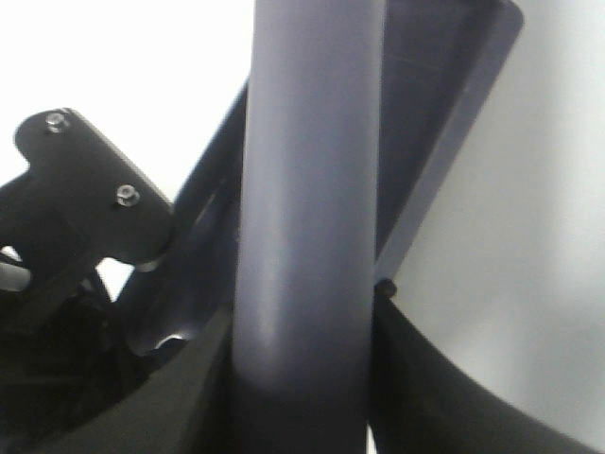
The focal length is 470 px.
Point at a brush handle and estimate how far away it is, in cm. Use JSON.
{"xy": [308, 236], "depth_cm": 9.0}
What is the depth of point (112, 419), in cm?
6.9
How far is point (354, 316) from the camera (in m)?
0.093
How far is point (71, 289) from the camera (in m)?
0.159
